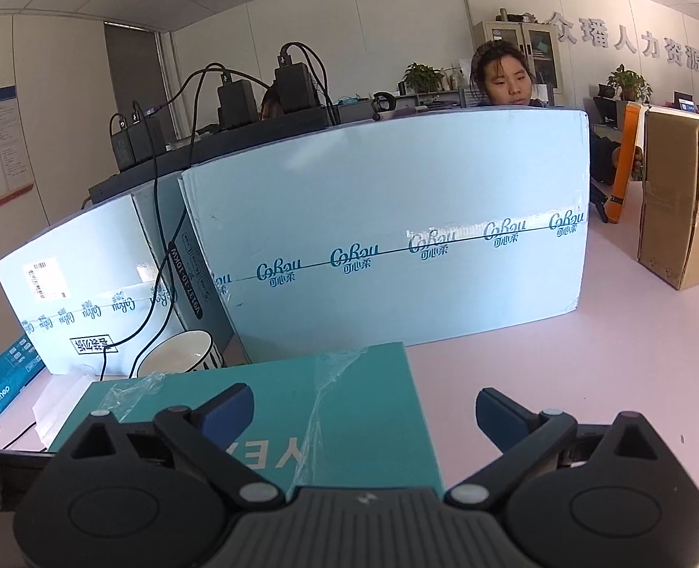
Give a pixel on a white bowl, and its distance along the optical axis in centimeters. Not visible? Then just say 'not visible'.

180,353, 43 centimetres

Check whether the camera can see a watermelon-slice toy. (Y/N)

N

Depth estimate for pixel 378,105, please. In centimeters, please. Roughly is fine.

Roughly 229 centimetres

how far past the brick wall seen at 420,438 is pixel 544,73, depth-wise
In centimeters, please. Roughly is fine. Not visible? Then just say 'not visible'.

not visible

